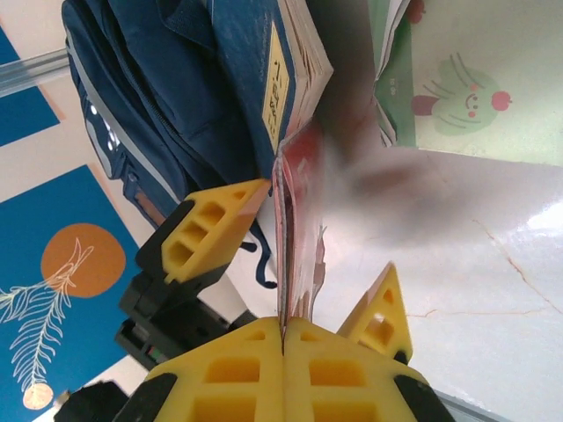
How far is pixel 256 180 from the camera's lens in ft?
0.578

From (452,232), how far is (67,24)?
403 millimetres

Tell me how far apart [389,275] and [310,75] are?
0.092 meters

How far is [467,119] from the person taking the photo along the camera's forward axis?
12.5 centimetres

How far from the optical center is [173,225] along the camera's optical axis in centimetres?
16.8

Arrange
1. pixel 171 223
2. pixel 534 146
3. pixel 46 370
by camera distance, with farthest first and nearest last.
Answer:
1. pixel 46 370
2. pixel 171 223
3. pixel 534 146

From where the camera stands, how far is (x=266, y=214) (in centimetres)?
38.9

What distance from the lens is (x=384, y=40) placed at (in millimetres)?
126

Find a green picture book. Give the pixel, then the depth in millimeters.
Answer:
(457,80), 119 millimeters

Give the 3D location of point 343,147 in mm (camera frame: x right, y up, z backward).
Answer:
(41, 41, -220)

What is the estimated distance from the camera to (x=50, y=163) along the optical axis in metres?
0.758

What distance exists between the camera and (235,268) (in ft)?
2.265

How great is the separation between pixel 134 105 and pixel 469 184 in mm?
278

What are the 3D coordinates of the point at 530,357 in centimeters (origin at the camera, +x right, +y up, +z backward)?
(13.4, -7.8, -18.3)

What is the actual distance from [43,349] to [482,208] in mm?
833

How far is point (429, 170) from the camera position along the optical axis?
174 millimetres

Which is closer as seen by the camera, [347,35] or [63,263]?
[347,35]

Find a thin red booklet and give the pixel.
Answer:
(295,229)

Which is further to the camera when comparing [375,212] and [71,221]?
[71,221]
